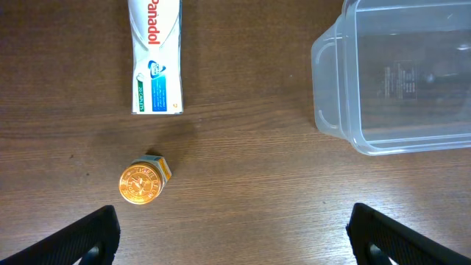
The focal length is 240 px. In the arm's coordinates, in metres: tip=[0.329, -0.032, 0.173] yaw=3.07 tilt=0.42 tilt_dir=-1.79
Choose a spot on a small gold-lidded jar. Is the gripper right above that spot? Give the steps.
Small gold-lidded jar: at (146, 176)
Where the gripper would land: (224, 155)
Offset right in the picture ≈ -0.074 m
Offset up in the picture ≈ -0.012 m
Picture right, in the arm's axes = (cos(yaw), sin(yaw)) = (cos(3.07), sin(3.07)) = (-0.997, 0.072)
Picture up, in the arm's axes = (-sin(yaw), cos(yaw)) = (-0.072, -0.997)
Move = offset right × picture right + offset up × picture up = -0.074 × (-0.997, 0.072) + (-0.012) × (-0.072, -0.997) = (0.075, 0.007) m
Target = tip + move = (0.329, -0.032) + (0.075, 0.007) = (0.404, -0.025) m
Distance to move = √(0.075² + 0.007²) = 0.075 m
Lined up (within 0.02 m)? 0.075 ≥ 0.02, so no
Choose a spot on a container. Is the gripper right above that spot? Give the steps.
Container: at (391, 54)
Where the gripper would land: (224, 155)
Offset right in the picture ≈ 0.202 m
Offset up in the picture ≈ 0.126 m
Picture right, in the arm's axes = (cos(yaw), sin(yaw)) = (cos(3.07), sin(3.07)) = (-0.997, 0.072)
Picture up, in the arm's axes = (-sin(yaw), cos(yaw)) = (-0.072, -0.997)
Move = offset right × picture right + offset up × picture up = 0.202 × (-0.997, 0.072) + 0.126 × (-0.072, -0.997) = (-0.210, -0.111) m
Target = tip + move = (0.329, -0.032) + (-0.210, -0.111) = (0.119, -0.143) m
Distance to move = √((-0.210)² + (-0.111)²) = 0.238 m
Lined up (within 0.02 m)? 0.238 ≥ 0.02, so no
